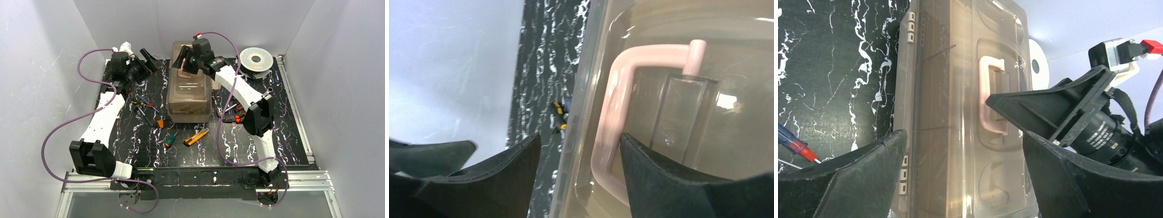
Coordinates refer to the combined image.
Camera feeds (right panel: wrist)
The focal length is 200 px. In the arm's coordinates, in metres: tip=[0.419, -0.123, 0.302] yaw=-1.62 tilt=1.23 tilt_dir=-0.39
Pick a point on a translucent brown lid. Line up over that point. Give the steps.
Translucent brown lid: at (959, 90)
Going straight down, the gripper lands at: (857, 145)
Error right in the picture ~ 0.058 m
Error up in the picture ~ 0.064 m
Picture right, in the arm's axes = (cos(yaw), sin(yaw)) = (cos(-1.62), sin(-1.62)) = (-0.049, -0.999)
Picture up, in the arm's axes = (-sin(yaw), cos(yaw)) = (0.999, -0.049)
Move = error right * picture right + error up * picture up = 0.058 * (-0.049, -0.999) + 0.064 * (0.999, -0.049) = (0.061, -0.061) m
New position = tip + move = (0.419, -0.123) + (0.061, -0.061) = (0.480, -0.184) m
Distance to move = sqrt(0.061**2 + (-0.061)**2) = 0.086 m
Already lined up (within 0.02 m)? 0.086 >= 0.02, so no
